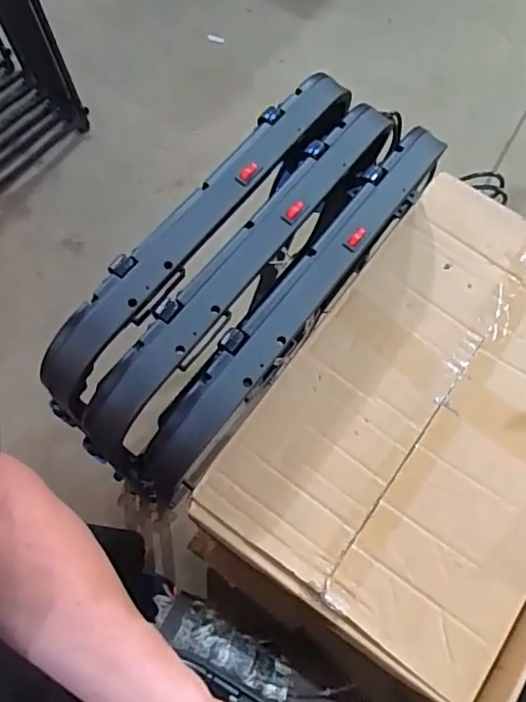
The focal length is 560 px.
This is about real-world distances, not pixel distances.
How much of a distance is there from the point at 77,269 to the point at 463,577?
62.13 inches

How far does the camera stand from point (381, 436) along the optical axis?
631 millimetres

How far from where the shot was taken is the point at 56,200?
6.301 feet

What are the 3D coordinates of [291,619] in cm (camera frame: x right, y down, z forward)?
(3.8, 35.2, 72.4)

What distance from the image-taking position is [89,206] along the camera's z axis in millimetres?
1932

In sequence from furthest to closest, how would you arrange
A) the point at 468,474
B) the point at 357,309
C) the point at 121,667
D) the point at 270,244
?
the point at 357,309 → the point at 468,474 → the point at 270,244 → the point at 121,667

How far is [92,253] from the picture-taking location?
184.5cm

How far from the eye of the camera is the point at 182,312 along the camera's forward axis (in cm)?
51.4

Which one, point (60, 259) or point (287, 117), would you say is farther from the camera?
point (60, 259)

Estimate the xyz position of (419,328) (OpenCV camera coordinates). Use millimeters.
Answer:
(190, -27, 684)

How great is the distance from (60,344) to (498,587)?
500 millimetres

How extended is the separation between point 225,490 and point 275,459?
6.4 cm

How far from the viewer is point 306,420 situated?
0.628 metres

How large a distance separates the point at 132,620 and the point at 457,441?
0.389m

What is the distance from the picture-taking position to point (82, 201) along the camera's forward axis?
1935 mm

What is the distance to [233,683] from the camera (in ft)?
1.825

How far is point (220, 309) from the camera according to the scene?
0.524m

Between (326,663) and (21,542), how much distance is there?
440 millimetres

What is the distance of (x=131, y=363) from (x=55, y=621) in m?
0.215

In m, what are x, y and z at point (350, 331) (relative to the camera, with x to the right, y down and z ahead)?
(0.104, -0.023, 0.670)

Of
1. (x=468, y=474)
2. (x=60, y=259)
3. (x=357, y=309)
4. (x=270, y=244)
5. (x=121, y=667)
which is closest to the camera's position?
(x=121, y=667)

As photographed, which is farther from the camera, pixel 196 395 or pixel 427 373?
pixel 427 373

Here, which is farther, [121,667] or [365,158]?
[365,158]
